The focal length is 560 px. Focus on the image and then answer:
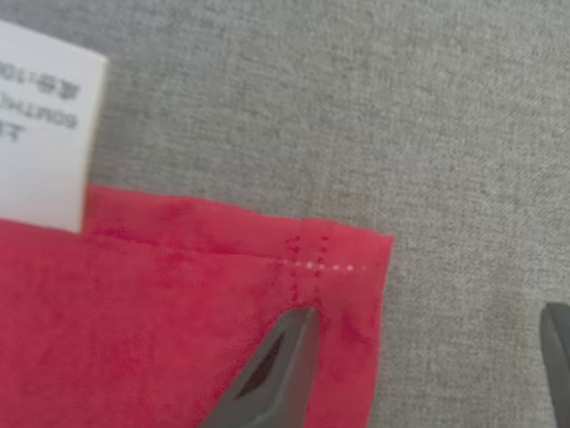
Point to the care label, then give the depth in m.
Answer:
(3, 114), 0.101 m

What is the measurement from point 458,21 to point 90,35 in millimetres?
78

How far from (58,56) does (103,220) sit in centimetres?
3.3

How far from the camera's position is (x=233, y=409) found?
85 mm

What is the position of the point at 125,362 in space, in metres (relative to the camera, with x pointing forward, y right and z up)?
(0.116, -0.030, -0.029)

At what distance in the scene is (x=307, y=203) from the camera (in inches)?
4.78

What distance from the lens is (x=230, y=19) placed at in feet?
0.433

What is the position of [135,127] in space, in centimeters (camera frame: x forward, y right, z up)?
(12.4, -2.8, 1.6)

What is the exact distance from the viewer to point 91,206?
0.121 m

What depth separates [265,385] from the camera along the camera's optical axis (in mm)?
90

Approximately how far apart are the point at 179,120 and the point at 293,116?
0.073ft

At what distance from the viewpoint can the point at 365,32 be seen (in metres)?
0.133

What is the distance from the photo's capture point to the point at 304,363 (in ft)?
0.327

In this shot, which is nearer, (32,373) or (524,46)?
(32,373)

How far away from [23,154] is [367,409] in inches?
2.86

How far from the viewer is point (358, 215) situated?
121 mm

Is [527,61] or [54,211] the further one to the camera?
[527,61]
